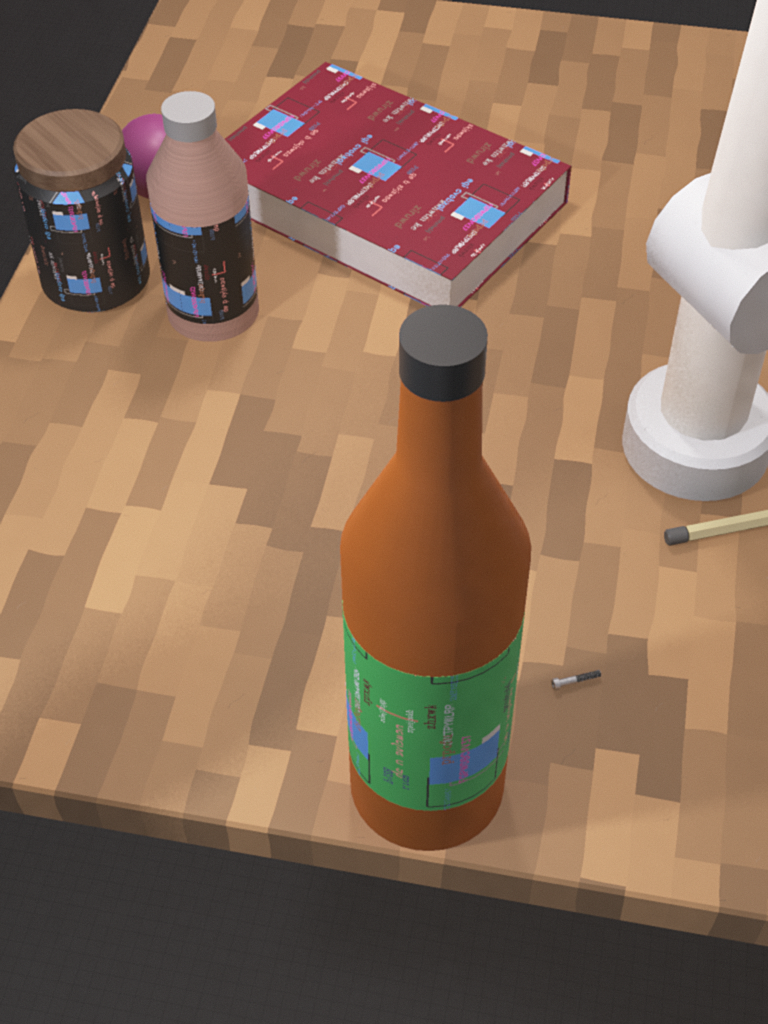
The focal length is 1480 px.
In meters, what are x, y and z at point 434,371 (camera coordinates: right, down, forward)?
(0.017, -0.047, 0.493)

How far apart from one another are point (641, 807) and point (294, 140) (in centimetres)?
52.7

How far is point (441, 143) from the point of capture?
1.009 meters

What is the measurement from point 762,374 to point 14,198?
1.552 meters

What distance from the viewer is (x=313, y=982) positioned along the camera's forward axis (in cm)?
143.0

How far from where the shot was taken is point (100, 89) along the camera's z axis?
7.784 feet

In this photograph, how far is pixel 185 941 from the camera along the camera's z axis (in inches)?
57.37

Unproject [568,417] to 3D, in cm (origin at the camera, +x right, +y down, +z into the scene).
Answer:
(11.1, -5.7, 88.8)

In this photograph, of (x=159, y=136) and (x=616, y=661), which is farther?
(x=159, y=136)

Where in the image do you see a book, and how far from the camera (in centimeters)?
[395,185], 98.0 centimeters

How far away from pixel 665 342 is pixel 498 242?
0.414 ft

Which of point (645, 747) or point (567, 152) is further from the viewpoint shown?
point (567, 152)

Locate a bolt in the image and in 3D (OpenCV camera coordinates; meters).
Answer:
(574, 679), at (0.098, 0.086, 0.763)

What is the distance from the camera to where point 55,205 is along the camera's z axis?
0.876 metres

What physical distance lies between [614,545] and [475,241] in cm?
23.5

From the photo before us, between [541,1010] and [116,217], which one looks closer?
[116,217]

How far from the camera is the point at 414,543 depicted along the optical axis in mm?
550

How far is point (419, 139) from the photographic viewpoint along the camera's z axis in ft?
3.320

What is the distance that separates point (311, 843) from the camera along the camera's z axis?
28.14 inches
